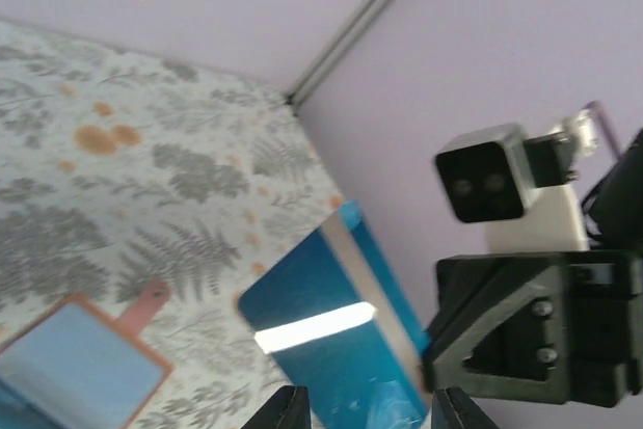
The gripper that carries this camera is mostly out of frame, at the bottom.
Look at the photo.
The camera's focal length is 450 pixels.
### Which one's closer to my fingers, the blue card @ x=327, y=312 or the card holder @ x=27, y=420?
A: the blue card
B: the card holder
A

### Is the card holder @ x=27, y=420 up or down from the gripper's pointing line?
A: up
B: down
B

